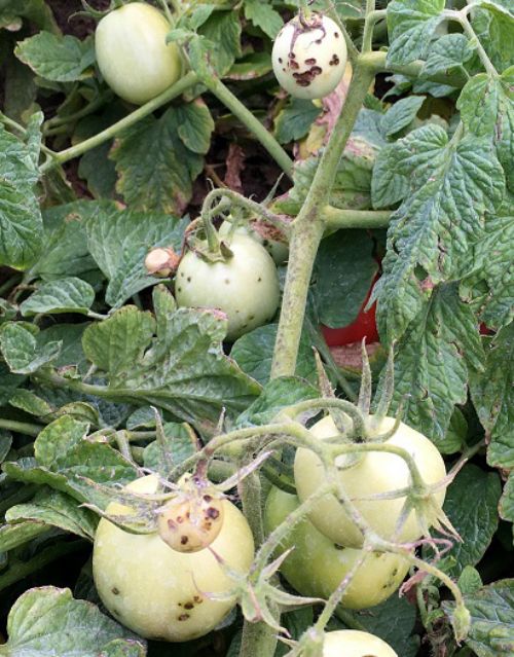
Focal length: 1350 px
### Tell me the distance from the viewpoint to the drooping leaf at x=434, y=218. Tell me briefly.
Somewhere near 528 mm.

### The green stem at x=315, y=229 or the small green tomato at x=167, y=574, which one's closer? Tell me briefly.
The small green tomato sits closer.

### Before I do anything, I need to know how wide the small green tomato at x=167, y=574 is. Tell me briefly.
Best guess: 57 mm.

